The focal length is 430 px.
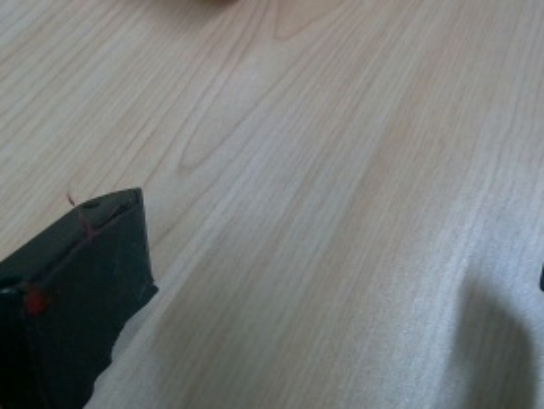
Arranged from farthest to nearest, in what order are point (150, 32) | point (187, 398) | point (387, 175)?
point (150, 32) → point (387, 175) → point (187, 398)

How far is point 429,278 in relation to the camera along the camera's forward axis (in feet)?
0.343

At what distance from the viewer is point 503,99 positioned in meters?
0.129

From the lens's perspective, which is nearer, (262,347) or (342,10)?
(262,347)

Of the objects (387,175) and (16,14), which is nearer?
(387,175)

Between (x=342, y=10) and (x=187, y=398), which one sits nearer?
(x=187, y=398)

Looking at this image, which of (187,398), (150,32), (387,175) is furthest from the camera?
(150,32)

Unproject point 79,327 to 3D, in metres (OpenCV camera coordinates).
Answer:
(-0.030, 0.019, 0.070)

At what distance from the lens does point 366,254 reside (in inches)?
4.28

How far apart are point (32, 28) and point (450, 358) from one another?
17.1 centimetres

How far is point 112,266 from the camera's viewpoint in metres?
0.079

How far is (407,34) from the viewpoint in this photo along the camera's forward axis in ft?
0.474

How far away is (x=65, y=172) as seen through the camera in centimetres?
12.6

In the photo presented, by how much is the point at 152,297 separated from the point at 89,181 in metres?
0.041

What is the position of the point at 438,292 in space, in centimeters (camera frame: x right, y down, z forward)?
(4.2, 2.2, 10.3)

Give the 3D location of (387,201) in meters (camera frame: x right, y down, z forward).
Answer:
(0.032, -0.001, 0.115)

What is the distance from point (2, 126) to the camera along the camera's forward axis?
0.136m

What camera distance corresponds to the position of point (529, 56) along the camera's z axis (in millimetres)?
137

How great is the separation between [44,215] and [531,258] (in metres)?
0.130

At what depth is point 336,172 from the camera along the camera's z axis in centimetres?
12.0

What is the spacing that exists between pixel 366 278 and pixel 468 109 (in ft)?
0.215

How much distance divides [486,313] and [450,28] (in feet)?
0.330

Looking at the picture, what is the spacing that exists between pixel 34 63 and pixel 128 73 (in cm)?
3.3
